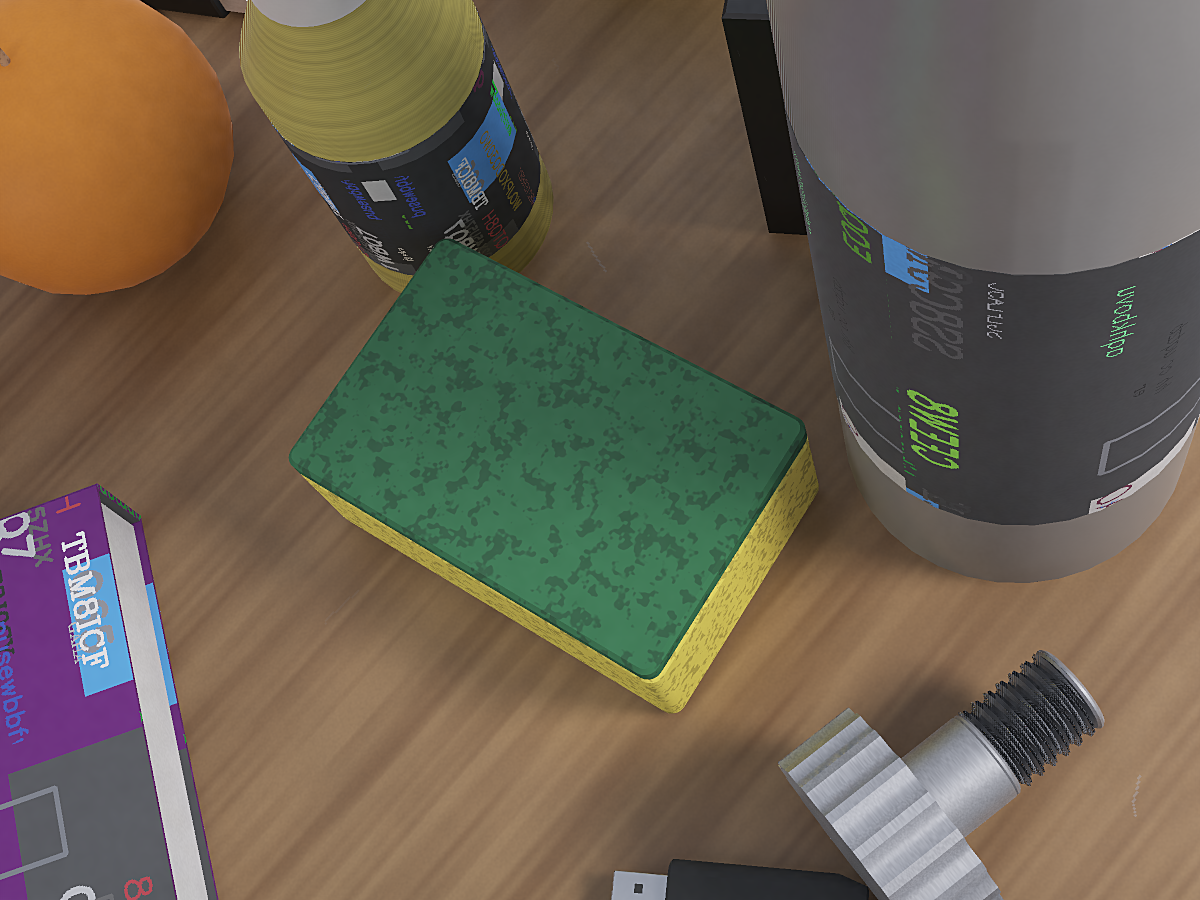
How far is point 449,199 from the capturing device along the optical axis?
0.390m

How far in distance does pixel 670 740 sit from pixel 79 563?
5.57 inches

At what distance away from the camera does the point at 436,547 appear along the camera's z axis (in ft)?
1.205

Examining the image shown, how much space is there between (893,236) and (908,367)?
0.045 metres

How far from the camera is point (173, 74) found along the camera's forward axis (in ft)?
1.341

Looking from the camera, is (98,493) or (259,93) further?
(98,493)

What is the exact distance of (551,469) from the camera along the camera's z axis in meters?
0.369

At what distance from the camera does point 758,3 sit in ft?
1.111

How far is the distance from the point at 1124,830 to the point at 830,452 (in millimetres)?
104

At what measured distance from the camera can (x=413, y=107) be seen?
358 mm

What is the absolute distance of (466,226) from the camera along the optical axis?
0.402 m

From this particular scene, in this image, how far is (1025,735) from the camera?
33.7cm

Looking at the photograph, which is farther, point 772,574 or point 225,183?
point 225,183

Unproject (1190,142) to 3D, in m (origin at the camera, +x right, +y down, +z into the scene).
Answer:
(0.073, -0.038, 0.215)

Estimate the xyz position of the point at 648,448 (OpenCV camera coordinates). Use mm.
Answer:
(10, 0, 366)

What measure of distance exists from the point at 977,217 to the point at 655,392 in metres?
0.146

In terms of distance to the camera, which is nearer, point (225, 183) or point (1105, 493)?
point (1105, 493)

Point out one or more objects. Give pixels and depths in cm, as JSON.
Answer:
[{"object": "sponge", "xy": [562, 470], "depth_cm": 36.8}]
